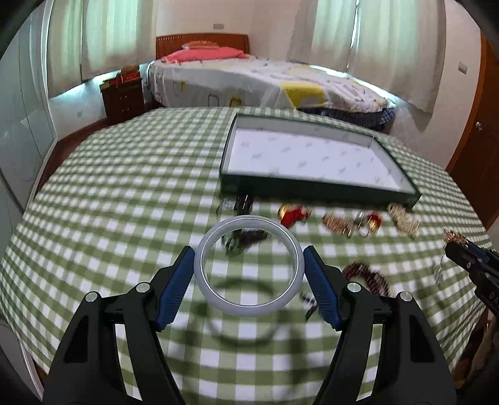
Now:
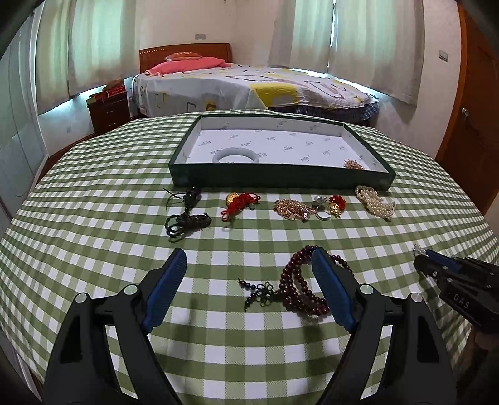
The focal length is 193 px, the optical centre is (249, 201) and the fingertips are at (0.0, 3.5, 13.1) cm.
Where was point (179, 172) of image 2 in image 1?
[230, 181]
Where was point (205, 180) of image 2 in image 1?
[252, 188]
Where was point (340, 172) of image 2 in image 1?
[375, 191]
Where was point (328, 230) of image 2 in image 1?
[368, 247]
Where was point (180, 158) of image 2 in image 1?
[226, 162]
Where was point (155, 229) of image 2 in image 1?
[208, 240]
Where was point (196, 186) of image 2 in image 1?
[247, 195]
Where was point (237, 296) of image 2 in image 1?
[297, 309]
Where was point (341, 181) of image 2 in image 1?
[376, 198]
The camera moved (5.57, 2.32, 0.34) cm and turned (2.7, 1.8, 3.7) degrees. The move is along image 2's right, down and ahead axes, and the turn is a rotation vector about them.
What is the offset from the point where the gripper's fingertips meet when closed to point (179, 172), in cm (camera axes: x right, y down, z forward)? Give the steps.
In image 1: (230, 181)
Lens distortion: too large to triangulate
Depth ≈ 22.4 cm
Right of the camera ≈ -8.7 cm
Down from the camera ≈ -3.6 cm
From the fingertips = (right, down, depth) - fingertips = (-8.7, -3.6, 22.4) - (0.0, 3.5, 13.1) = (-8.7, -7.1, 9.3) cm
Between the fingers? no
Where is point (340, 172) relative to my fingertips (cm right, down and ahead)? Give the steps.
In image 1: (375, 191)
Lens distortion: too large to triangulate
Depth ≈ 23.1 cm
Right of the camera ≈ 11.8 cm
Down from the camera ≈ -3.7 cm
From the fingertips = (right, down, depth) - fingertips = (11.8, -3.7, 23.1) - (0.0, 3.5, 13.1) = (11.8, -7.2, 10.0) cm
Between the fingers? no
